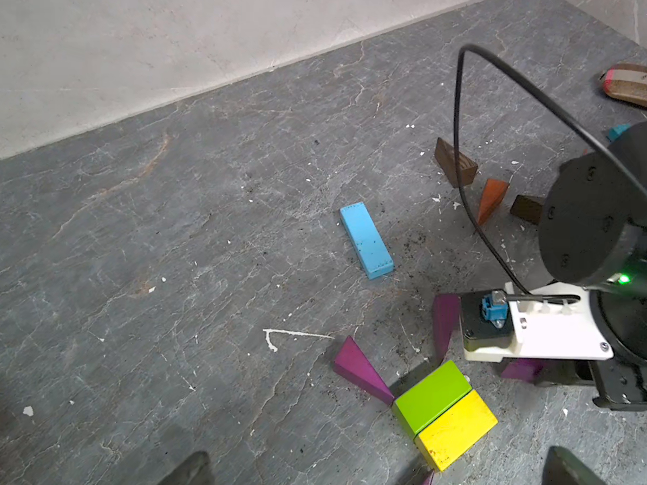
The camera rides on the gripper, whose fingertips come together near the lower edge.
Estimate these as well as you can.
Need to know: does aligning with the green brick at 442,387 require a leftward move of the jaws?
nope
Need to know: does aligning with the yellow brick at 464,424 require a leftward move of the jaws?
nope
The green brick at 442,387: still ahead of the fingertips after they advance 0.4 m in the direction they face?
nope
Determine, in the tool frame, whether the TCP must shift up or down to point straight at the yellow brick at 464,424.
down
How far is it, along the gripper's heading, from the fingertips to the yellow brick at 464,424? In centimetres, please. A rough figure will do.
14
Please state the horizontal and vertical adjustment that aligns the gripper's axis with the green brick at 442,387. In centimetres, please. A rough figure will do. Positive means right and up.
5, -13
